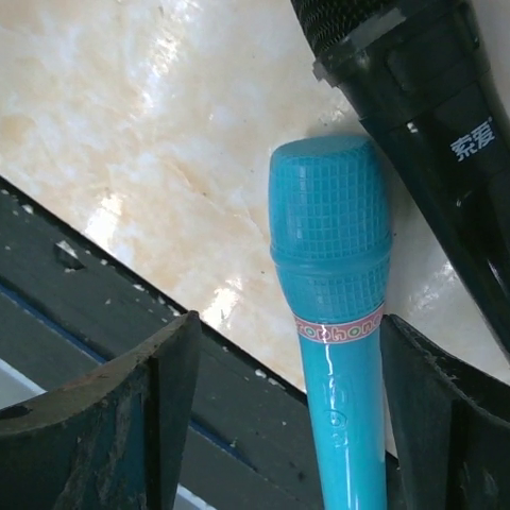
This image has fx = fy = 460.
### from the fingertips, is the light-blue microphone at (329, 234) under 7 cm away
Yes.

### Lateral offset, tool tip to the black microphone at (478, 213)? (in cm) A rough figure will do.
Right by 6 cm.

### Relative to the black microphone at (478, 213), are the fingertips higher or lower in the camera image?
Lower.

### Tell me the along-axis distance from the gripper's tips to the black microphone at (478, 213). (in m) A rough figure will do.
About 0.02 m.

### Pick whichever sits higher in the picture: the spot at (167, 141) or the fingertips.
The spot at (167, 141).

